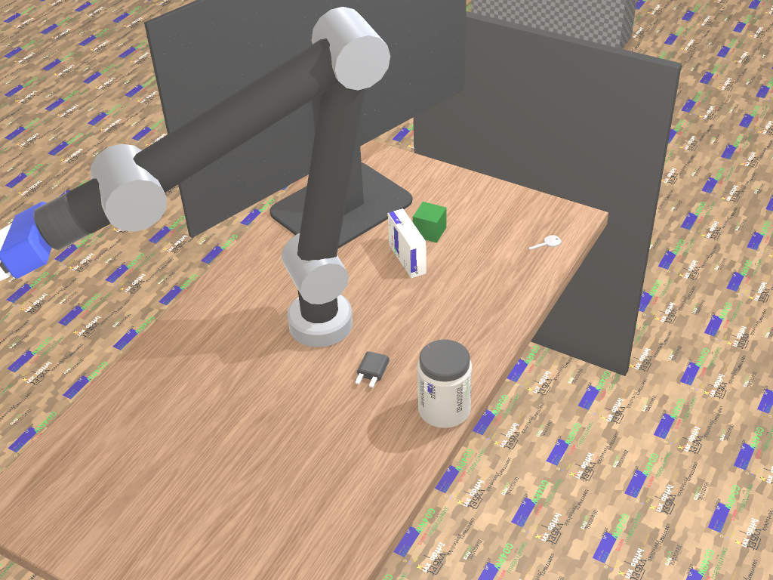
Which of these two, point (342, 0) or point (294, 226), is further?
point (294, 226)

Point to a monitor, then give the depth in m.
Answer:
[261,39], 1.596 m

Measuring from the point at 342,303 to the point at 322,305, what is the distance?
0.062 metres

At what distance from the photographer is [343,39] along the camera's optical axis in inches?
53.36

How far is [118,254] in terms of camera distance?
9.611 feet

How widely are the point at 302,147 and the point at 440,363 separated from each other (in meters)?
0.495

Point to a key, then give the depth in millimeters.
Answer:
(549,242), 1832 millimeters

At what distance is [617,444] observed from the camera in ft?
7.846

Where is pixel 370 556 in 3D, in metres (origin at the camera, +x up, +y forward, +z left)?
(-0.347, 1.393, 0.021)

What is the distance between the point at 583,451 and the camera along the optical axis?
2381 millimetres

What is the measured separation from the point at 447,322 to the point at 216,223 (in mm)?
405

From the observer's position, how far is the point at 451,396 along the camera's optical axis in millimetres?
1493

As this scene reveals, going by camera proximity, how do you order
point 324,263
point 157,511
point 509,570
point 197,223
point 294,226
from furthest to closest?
point 509,570, point 294,226, point 197,223, point 324,263, point 157,511

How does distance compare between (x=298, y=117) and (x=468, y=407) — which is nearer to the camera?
(x=468, y=407)

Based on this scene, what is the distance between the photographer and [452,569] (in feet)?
7.131

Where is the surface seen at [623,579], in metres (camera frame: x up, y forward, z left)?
(-0.580, 2.142, -0.474)

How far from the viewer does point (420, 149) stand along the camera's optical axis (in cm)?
242.3

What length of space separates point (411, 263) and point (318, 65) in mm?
481

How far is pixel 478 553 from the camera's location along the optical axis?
7.214 feet
